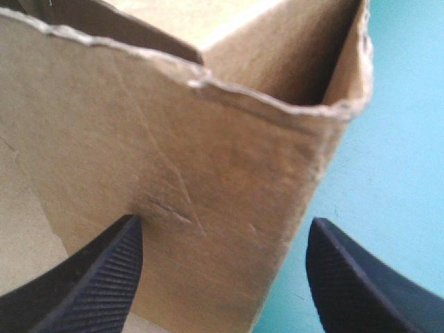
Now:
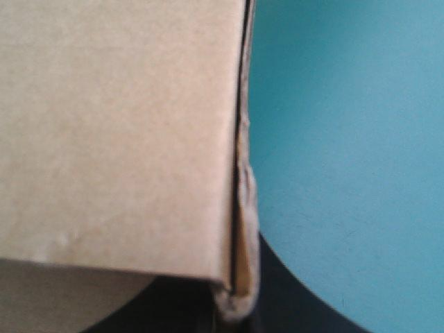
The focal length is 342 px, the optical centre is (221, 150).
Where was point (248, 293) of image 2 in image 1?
on the gripper
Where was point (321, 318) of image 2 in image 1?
on the gripper
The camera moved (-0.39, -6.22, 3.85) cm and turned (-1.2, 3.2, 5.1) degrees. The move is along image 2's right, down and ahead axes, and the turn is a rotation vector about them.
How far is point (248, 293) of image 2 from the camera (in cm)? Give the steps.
Same point in image 1: it moves with the camera, so can't triangulate
Estimated depth ~ 7.5 cm
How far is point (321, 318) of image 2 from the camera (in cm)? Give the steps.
Same point in image 1: it moves with the camera, so can't triangulate
Estimated depth ~ 6.4 cm
